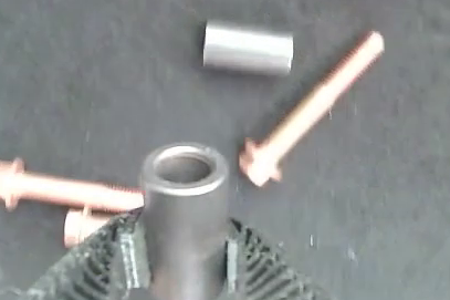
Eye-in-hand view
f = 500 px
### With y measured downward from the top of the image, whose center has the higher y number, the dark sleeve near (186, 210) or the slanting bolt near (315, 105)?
the dark sleeve

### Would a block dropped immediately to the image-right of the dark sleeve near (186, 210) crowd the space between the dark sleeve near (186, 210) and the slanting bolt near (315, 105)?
yes

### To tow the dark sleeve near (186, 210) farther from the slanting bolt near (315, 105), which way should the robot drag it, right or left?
left

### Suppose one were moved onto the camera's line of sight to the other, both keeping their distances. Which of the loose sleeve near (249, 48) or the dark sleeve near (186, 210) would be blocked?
the loose sleeve

